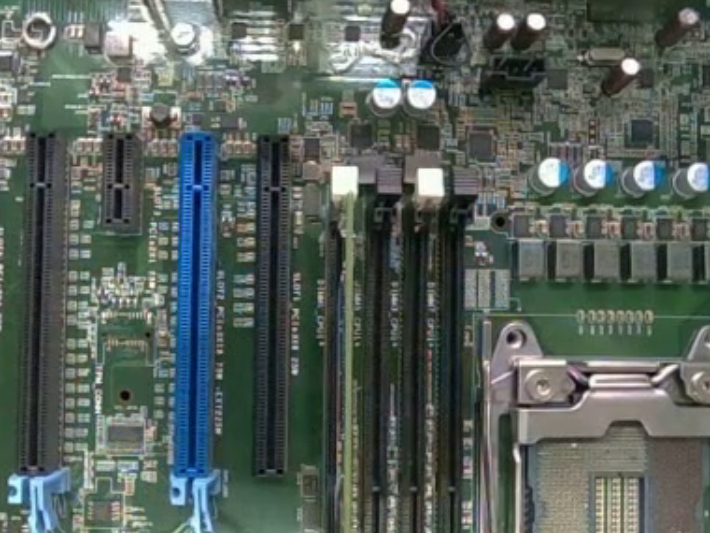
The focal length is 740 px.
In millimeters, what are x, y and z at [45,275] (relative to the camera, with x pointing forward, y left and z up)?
(198, 85, -3)

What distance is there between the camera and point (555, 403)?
8.02 inches

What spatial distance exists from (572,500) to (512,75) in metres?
0.119

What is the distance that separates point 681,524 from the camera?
20.6 cm

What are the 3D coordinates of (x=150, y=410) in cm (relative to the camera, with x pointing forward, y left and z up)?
(19.8, 5.7, -4.0)

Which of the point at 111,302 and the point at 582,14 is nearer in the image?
the point at 111,302

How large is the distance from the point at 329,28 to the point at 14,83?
0.297ft

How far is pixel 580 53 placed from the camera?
219mm

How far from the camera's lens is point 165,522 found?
0.642 feet

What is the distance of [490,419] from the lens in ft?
0.671

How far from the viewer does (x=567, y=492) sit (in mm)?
204

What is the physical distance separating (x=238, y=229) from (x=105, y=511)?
0.086 m

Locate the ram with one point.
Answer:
[348, 391]

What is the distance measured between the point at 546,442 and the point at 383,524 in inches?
1.98

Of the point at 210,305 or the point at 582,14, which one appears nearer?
the point at 210,305

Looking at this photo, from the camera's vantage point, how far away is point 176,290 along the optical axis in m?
0.202

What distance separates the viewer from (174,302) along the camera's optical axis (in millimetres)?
202
